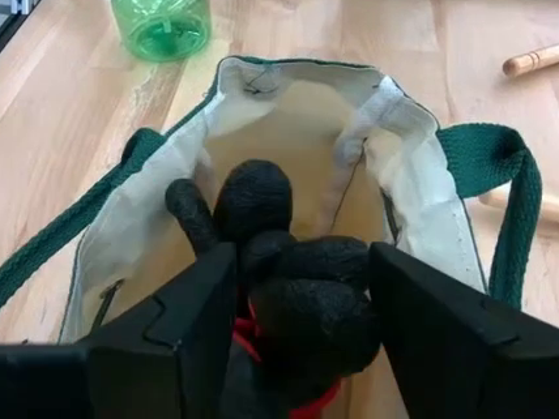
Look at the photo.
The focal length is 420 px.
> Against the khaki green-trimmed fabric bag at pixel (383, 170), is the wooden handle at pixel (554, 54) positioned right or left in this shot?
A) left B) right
B)
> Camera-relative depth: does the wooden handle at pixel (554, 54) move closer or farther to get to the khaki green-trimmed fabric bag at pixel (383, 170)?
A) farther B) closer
B)
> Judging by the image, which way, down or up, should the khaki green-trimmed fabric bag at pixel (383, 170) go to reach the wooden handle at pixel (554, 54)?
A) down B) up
B)
